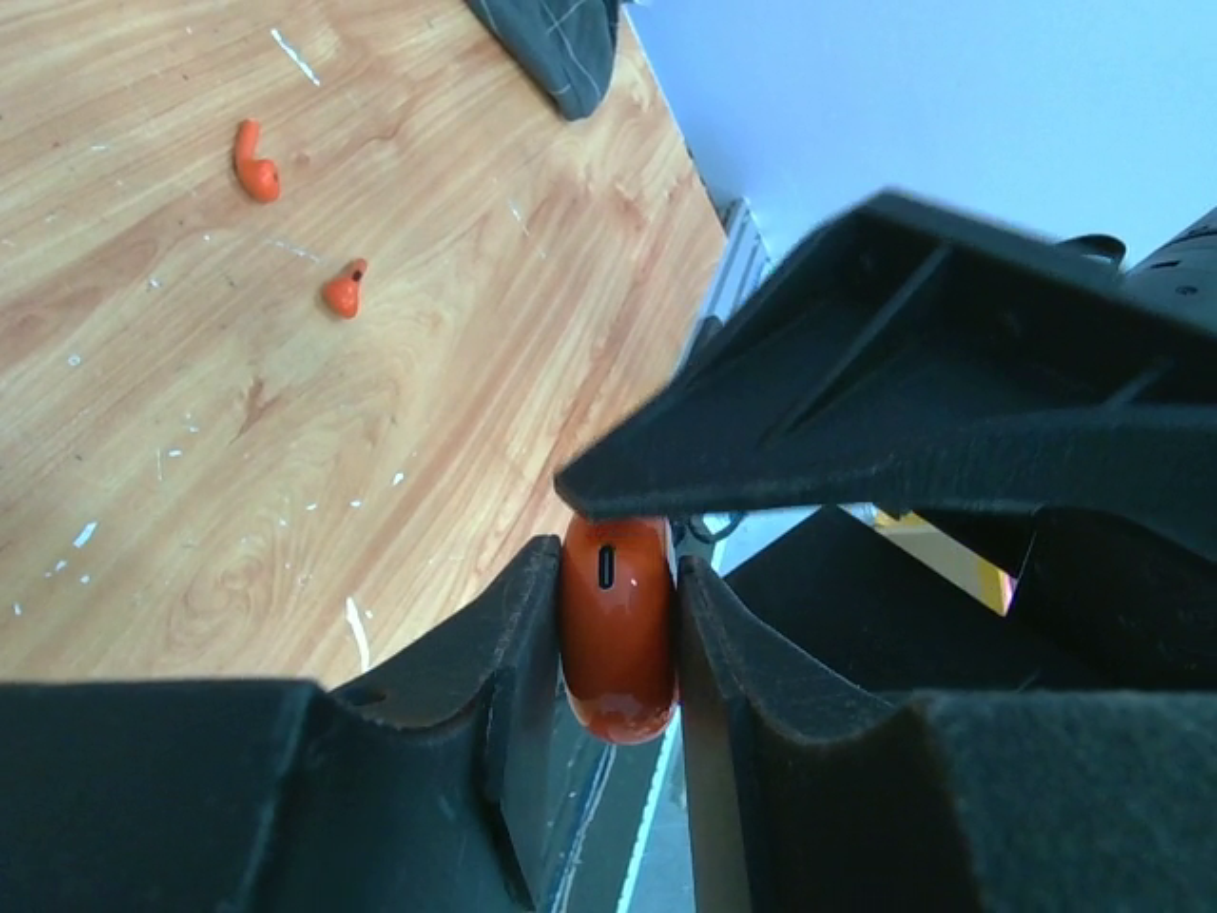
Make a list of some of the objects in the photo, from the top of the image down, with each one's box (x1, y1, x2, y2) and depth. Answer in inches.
1. small orange object: [234, 120, 281, 204], 11.1 in
2. small orange object: [321, 259, 367, 320], 12.1 in

